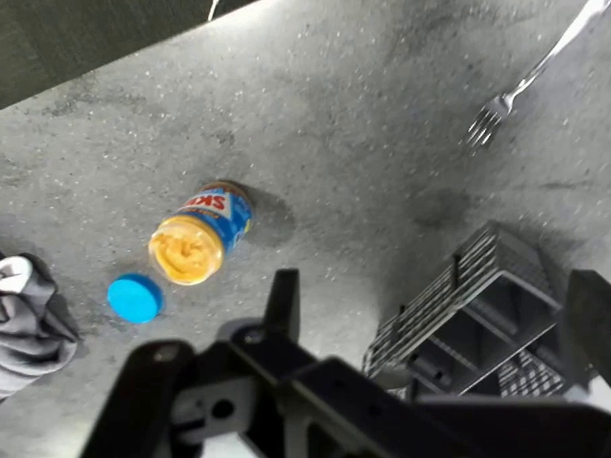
Operator: How far does the camera sit from point [221, 47]? A rough figure will do.
Robot: 53 cm.
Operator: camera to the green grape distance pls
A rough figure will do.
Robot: Not in frame.
Operator: Locate a dark cutlery basket and estimate the distance from the camera (cm).
Robot: [475, 312], 50 cm
Operator: Is the separation between point [34, 319] and the camera under 30 cm? Return a boolean.
Robot: False
Operator: Checking: how far is point [469, 48] from the jar located at [209, 225]? A rough figure will do.
Robot: 31 cm.
